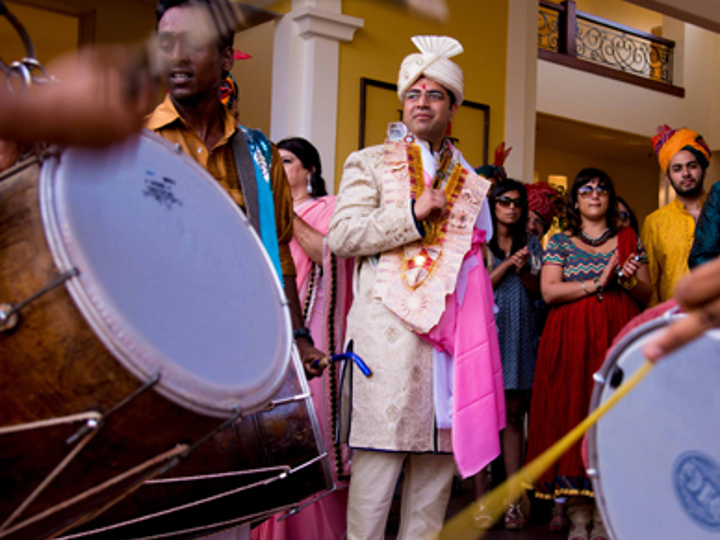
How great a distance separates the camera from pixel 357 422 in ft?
9.77

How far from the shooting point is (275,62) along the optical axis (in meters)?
5.12

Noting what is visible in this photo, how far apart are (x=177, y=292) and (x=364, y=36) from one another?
13.8ft

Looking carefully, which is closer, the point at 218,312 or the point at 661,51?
the point at 218,312

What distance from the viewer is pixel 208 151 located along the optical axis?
239cm

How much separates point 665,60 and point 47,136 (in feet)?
44.2

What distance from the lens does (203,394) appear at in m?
1.16

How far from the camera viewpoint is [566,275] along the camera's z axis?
4.29 m

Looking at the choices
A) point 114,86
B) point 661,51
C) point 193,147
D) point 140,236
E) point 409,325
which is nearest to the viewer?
point 114,86

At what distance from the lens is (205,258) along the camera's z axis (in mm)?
1370

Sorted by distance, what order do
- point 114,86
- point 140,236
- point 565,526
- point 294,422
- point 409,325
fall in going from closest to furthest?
1. point 114,86
2. point 140,236
3. point 294,422
4. point 409,325
5. point 565,526

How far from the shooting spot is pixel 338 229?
310 cm

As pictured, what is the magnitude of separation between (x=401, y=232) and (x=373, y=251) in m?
0.14

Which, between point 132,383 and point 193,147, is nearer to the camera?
point 132,383

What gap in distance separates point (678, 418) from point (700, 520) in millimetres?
146

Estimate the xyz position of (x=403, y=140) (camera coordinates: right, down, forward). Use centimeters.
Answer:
(17, -50, 326)

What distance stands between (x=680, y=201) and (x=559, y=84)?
24.7 ft

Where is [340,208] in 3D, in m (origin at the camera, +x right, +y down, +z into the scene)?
(-0.07, -0.23, 3.15)

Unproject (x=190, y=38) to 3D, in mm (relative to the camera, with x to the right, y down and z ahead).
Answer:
(-458, -629, 2318)

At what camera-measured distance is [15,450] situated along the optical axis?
3.65 ft

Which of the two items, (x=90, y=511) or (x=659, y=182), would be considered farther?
(x=659, y=182)

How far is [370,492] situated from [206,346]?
1.84 meters

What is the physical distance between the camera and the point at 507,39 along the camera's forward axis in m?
5.85
